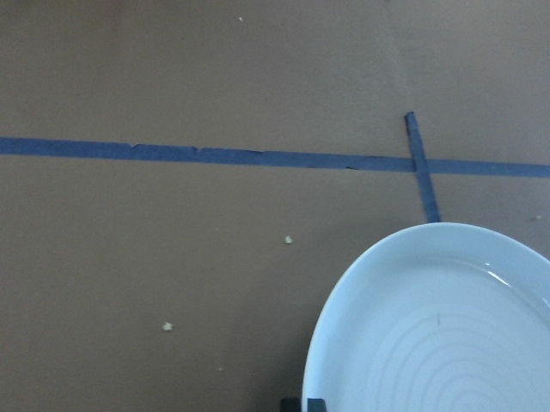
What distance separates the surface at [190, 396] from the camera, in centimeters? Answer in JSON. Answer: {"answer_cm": 17}
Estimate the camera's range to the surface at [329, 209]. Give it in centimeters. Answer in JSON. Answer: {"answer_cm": 22}
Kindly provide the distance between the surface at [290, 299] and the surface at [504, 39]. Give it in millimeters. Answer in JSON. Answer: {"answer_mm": 284}
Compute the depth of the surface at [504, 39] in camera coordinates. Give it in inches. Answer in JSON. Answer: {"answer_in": 13}
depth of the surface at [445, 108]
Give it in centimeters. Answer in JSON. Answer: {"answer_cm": 27}
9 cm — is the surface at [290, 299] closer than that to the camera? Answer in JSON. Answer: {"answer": false}
